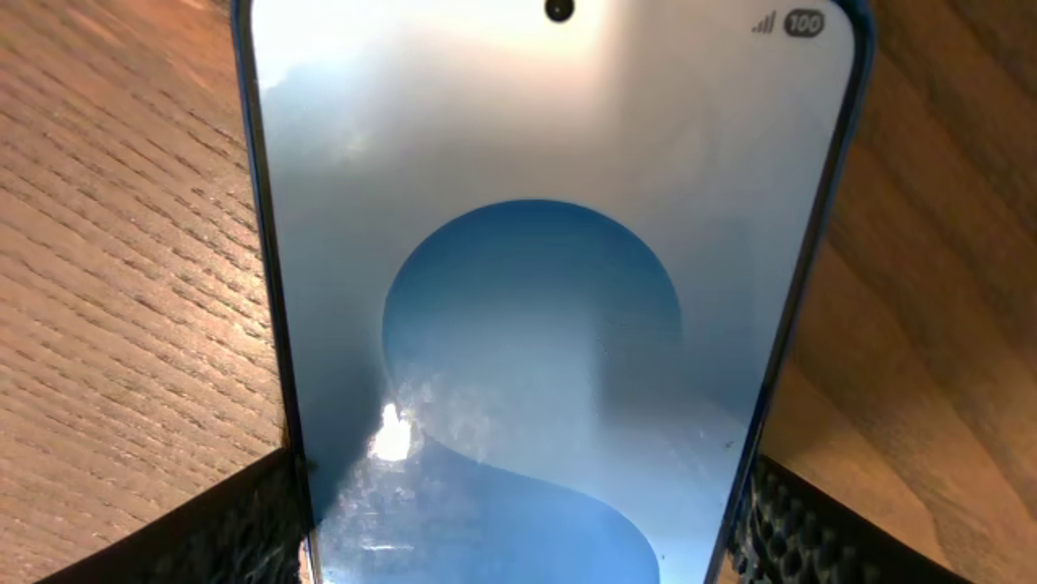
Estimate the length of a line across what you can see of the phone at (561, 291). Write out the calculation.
Real size ≈ 7.8 cm
Edge pixels: (269, 291), (801, 291)
Size in the image = 801 - 269 = 532 px
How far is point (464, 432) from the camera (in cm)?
8.6
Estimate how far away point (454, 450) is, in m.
0.09
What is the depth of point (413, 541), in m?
0.10
